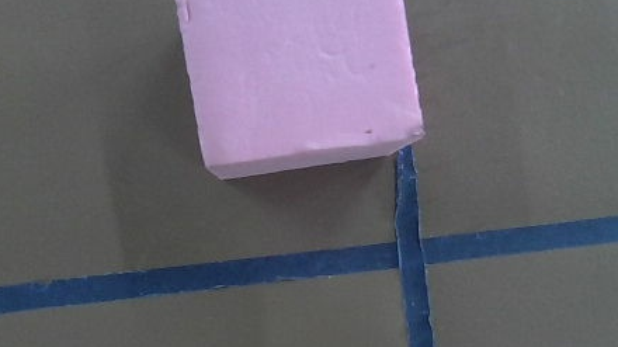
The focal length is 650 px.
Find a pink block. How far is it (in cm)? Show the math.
Position in the image: (298, 54)
Opposite edges: (187, 68), (406, 33)
Span in the image = √((406 − 187)² + (68 − 33)²) = 222 px
Actual span ≈ 6.1 cm
Depth = focal length × actual span / span in the image = 650 × 6.1 / 222 = 17.9 cm
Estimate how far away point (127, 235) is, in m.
0.236
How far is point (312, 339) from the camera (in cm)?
24.0
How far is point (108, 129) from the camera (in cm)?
23.5
